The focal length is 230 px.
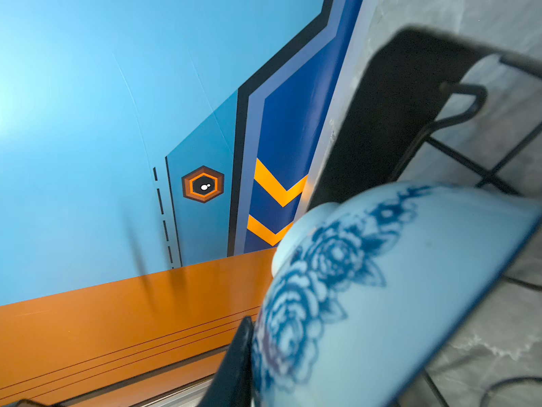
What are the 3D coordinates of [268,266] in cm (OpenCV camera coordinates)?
(-0.4, 10.5, 41.3)

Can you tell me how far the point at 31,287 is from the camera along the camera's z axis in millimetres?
260

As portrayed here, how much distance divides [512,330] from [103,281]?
37.2 cm

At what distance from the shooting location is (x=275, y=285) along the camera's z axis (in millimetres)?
74

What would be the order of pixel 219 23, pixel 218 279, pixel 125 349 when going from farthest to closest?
pixel 125 349 → pixel 218 279 → pixel 219 23

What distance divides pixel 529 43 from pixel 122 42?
216mm

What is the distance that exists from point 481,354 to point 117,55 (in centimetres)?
27.0

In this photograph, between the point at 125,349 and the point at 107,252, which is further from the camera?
the point at 125,349

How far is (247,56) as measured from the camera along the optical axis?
7.19 inches

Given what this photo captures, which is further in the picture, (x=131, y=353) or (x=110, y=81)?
(x=131, y=353)

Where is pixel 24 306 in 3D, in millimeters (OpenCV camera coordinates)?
(-285, 111, 275)

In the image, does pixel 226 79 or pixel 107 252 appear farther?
pixel 107 252

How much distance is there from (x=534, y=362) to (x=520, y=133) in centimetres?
9.0

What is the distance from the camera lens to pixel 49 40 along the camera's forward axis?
14.1 centimetres

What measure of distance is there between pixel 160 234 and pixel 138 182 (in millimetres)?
75

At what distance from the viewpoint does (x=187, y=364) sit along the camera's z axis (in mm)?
587

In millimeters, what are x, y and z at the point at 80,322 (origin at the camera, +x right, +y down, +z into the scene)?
(-265, 155, 330)

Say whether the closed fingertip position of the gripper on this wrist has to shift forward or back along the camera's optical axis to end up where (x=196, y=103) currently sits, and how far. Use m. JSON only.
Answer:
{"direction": "forward", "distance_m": 0.098}

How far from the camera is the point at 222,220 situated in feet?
0.97

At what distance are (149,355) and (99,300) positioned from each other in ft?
0.78

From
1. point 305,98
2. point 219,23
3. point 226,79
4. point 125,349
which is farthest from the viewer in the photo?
point 125,349

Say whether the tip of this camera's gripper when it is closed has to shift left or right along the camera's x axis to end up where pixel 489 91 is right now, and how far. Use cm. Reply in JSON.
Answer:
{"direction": "right", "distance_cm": 9.5}

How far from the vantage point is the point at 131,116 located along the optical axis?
183 millimetres

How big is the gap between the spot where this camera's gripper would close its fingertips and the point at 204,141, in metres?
0.17

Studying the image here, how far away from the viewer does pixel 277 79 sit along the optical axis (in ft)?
0.66

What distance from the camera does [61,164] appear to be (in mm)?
189

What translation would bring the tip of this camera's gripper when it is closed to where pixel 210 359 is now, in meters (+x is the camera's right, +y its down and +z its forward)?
(-0.161, 0.340, 0.529)
